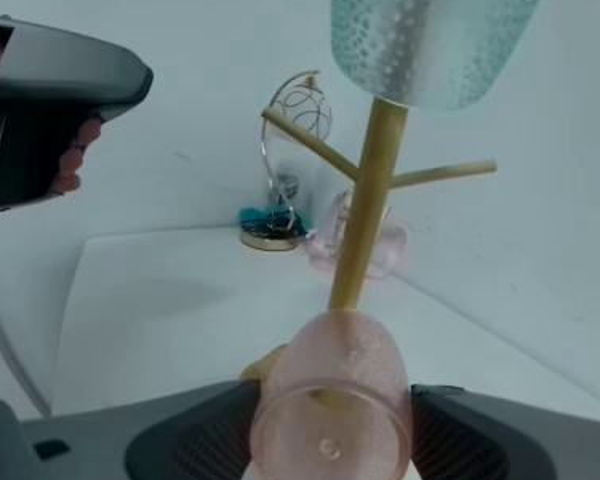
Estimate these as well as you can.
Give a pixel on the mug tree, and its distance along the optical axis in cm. 367,205, 13.7 cm
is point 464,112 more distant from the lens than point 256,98 nope
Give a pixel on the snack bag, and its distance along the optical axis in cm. not in this picture
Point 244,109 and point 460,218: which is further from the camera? point 244,109
